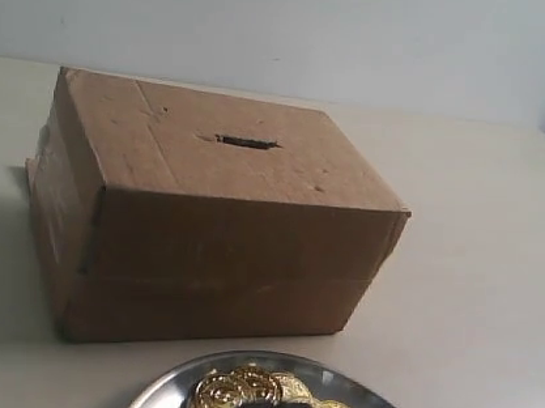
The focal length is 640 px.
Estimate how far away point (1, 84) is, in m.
0.578
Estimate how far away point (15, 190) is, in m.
0.460
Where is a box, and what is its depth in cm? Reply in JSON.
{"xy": [213, 228], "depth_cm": 34.2}
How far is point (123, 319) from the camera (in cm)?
36.2
